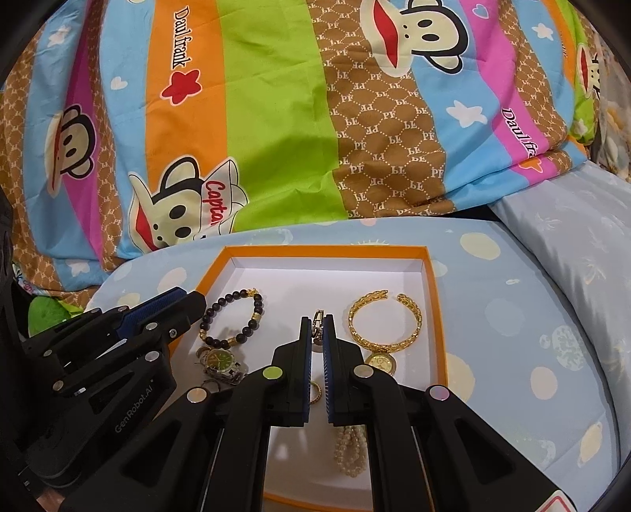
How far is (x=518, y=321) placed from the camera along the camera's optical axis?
0.155 metres

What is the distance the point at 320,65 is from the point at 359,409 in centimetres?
37.2

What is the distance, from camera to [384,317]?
0.189 metres

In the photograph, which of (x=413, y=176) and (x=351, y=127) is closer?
(x=413, y=176)

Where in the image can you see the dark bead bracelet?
(233, 319)

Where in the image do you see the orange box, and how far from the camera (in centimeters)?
(436, 315), 15.7 centimeters

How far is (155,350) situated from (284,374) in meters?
0.063

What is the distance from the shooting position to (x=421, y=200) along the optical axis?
28.6 cm

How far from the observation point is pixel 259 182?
1.024 feet

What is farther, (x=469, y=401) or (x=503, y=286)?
(x=503, y=286)

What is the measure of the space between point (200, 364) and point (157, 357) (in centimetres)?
11.9

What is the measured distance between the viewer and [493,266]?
208mm

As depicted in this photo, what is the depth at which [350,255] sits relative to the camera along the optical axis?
0.227m

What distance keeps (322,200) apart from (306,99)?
5.62 inches

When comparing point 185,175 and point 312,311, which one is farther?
point 185,175

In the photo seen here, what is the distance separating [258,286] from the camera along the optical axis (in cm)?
24.0

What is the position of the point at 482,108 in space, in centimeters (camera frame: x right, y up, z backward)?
(24.8, 23.7, -24.8)

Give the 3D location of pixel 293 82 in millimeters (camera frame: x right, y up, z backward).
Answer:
(-33, 250, -265)

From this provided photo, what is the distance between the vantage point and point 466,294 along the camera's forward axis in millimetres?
190
